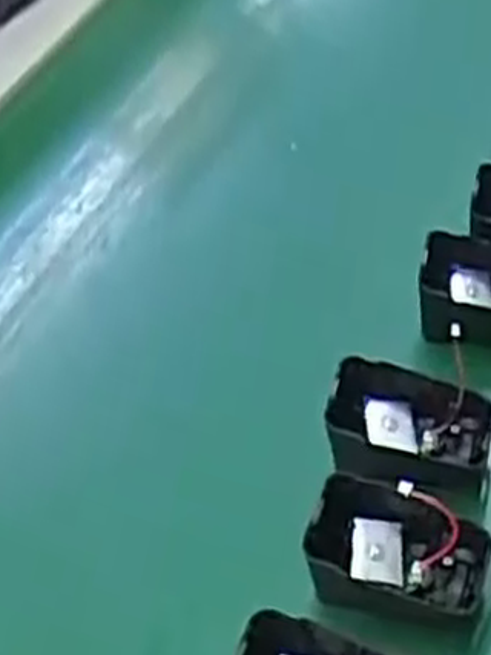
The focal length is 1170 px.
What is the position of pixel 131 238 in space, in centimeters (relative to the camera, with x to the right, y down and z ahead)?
(-6.2, -4.8, 66.7)

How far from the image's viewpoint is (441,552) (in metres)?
0.445

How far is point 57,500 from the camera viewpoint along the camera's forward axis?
604 mm

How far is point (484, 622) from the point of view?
0.442 metres

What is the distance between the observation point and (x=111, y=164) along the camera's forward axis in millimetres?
689

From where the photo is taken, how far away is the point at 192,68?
40.66 inches

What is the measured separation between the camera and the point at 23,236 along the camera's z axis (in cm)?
66.0

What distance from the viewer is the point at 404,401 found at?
0.501 m

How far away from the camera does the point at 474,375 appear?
21.10 inches

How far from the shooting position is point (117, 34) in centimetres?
96.3

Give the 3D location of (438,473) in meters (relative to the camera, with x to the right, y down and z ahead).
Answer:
(0.079, 0.060, 0.475)
